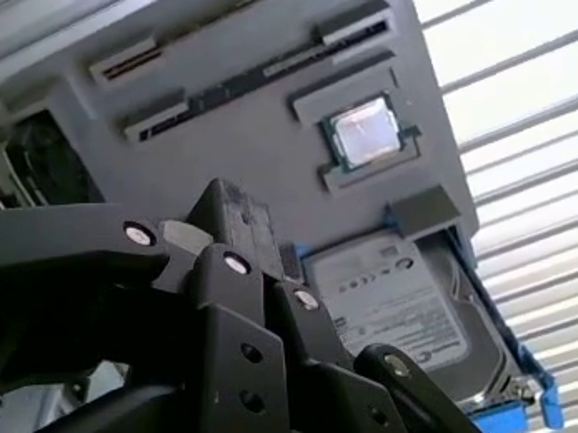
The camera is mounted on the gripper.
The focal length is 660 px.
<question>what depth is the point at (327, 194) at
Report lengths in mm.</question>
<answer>393 millimetres</answer>
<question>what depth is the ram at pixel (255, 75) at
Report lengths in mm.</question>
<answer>342 millimetres</answer>
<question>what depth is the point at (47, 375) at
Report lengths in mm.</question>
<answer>98 millimetres</answer>
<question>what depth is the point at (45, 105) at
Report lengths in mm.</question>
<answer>308 millimetres</answer>
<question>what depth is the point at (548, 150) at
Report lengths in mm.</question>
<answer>405 millimetres</answer>
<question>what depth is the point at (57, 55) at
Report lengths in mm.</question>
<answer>335 millimetres</answer>
